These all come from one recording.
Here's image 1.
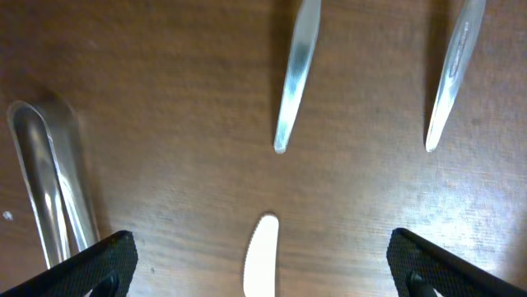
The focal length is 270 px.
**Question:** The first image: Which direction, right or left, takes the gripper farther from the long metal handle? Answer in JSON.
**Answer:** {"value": "left"}

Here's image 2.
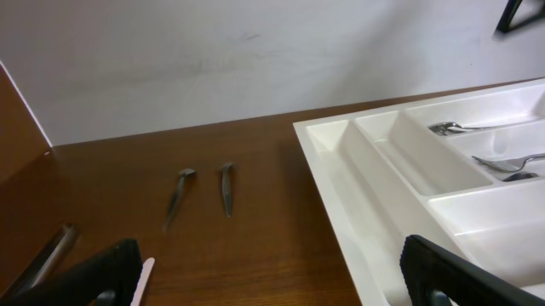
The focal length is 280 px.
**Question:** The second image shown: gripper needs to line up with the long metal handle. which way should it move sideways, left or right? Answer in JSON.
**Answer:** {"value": "left"}

